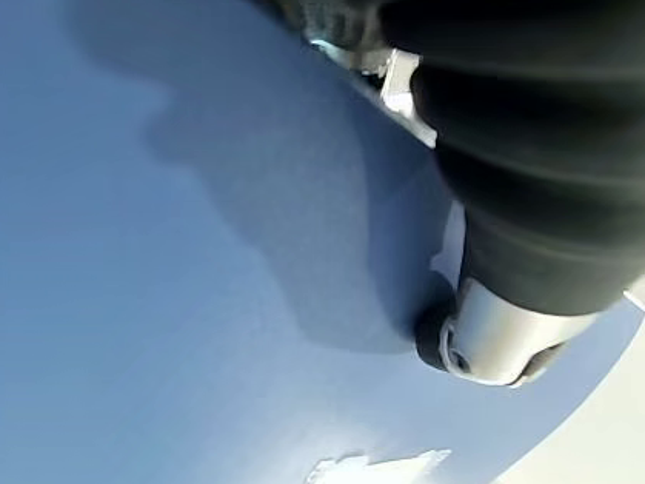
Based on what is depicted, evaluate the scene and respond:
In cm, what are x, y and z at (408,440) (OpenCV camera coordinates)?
(3.2, 7.3, 17.1)

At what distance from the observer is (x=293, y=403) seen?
129 mm

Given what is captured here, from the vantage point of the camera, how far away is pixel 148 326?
0.313 feet

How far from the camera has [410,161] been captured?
0.347 feet

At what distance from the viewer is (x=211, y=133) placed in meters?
0.084

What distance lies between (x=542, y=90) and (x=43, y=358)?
0.296 feet

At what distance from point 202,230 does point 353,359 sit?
0.202 feet

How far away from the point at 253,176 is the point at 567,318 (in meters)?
0.060

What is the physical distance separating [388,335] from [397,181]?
1.86 inches

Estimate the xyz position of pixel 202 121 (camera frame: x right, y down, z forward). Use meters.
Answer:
(-0.020, -0.020, 0.082)

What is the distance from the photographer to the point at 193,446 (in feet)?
0.388

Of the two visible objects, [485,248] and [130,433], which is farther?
[130,433]

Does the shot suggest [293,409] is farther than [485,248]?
Yes

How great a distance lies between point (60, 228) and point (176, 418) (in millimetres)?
56

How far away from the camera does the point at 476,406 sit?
0.177 m

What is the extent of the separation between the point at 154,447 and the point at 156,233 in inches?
2.29

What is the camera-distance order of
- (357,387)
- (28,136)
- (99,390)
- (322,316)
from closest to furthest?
(28,136) → (99,390) → (322,316) → (357,387)

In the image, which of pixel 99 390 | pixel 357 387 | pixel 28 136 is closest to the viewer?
pixel 28 136

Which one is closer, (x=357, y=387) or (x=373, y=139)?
(x=373, y=139)

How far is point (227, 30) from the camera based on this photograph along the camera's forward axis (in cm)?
7.7

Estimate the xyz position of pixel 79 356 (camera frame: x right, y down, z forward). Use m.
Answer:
(-0.047, 0.022, 0.090)

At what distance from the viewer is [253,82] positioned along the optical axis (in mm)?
83

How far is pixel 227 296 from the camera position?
0.101 m
